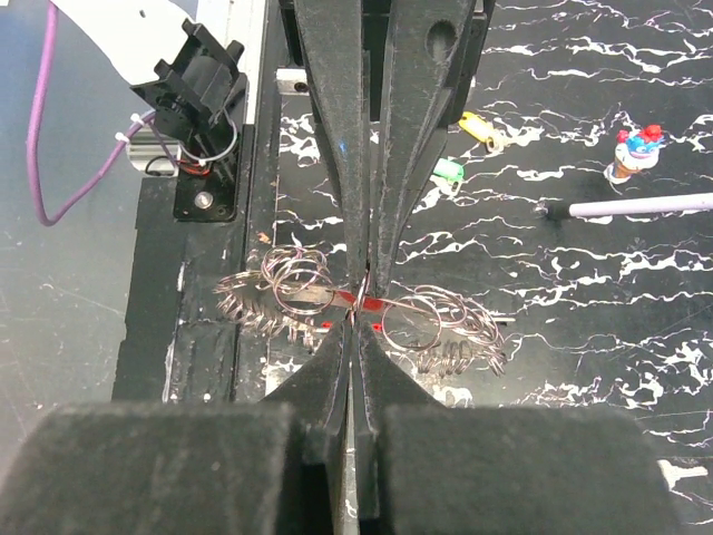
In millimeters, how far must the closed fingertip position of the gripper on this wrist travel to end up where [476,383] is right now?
322

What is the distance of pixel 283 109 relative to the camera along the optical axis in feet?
1.738

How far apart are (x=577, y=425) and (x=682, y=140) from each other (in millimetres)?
626

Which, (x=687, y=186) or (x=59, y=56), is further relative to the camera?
(x=59, y=56)

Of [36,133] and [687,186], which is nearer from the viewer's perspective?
[36,133]

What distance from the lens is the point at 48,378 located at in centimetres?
44.1

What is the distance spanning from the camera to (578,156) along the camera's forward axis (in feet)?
1.660

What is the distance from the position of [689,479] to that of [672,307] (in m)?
0.166

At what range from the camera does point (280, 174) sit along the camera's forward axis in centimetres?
50.5

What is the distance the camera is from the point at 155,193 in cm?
49.9

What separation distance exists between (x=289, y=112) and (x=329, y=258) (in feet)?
0.637

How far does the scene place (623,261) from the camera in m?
0.468

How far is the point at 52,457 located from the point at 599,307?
50.6 centimetres

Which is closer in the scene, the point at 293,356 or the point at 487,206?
the point at 293,356

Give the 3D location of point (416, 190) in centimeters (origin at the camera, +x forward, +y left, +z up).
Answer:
(14.7, -2.0, 2.8)

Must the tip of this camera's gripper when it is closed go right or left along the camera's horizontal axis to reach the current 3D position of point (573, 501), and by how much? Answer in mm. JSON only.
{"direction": "right", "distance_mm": 16}

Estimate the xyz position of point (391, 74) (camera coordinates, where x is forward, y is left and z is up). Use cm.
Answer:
(12.0, -1.0, 5.5)

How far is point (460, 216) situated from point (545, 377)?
0.189m

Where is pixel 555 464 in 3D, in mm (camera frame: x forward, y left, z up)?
(30, -14, -13)

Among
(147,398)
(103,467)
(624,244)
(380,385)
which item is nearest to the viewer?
(103,467)

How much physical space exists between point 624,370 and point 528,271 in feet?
0.443

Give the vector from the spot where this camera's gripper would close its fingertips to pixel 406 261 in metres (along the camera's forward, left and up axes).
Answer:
(0.322, -0.054, 0.031)

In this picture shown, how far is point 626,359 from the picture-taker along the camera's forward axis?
1.438 feet

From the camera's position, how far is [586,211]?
441mm

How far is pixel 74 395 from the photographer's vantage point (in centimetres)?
43.5

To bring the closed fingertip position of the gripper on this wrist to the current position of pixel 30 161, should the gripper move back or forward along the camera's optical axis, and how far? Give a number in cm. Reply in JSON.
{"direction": "forward", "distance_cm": 18.5}

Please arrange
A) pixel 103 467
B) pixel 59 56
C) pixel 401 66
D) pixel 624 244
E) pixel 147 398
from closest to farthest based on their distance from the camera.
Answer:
pixel 103 467 < pixel 401 66 < pixel 147 398 < pixel 624 244 < pixel 59 56
